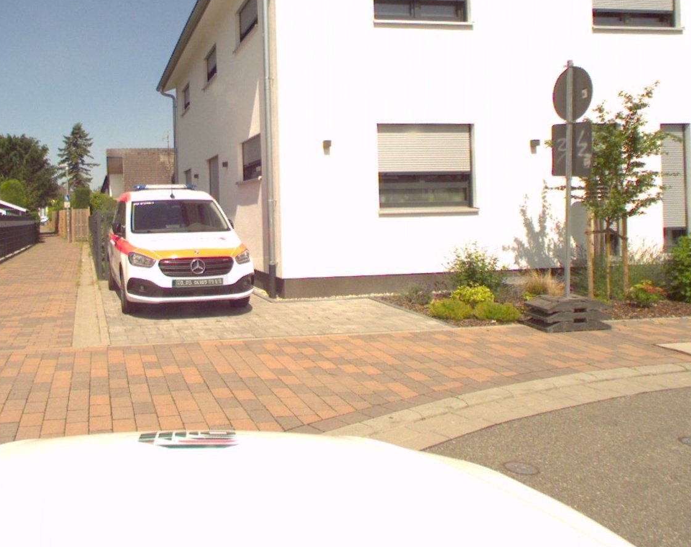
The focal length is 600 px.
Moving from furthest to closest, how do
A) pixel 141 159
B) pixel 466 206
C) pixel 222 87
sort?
1. pixel 141 159
2. pixel 222 87
3. pixel 466 206

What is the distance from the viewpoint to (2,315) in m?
7.55

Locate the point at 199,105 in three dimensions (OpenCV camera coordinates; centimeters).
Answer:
(-395, -446, 1549)

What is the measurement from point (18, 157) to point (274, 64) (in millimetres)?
36577

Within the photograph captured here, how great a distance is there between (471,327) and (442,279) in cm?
280

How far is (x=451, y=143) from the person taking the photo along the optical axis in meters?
10.5

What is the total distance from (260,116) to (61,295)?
184 inches

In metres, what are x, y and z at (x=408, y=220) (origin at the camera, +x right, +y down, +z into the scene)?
(0.89, -0.87, 10.21)

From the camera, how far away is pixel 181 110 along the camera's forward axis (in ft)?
61.3

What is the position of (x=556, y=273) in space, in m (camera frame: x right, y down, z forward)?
(2.73, -0.05, 9.45)

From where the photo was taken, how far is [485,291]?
9.46 m

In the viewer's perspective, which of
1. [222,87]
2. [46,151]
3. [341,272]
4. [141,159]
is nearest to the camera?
[341,272]

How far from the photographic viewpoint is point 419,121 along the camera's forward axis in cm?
1014

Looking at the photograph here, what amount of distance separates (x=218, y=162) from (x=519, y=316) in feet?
25.1

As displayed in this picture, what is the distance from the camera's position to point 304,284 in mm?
9592

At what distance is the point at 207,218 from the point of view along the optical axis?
9868 millimetres

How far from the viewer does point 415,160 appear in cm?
1028

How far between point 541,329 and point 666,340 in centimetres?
110

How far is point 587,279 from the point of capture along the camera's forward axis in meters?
9.82

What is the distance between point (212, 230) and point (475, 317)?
3.50 m

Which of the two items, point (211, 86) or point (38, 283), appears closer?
point (38, 283)

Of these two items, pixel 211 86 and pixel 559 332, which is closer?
pixel 559 332

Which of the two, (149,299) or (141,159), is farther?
(141,159)
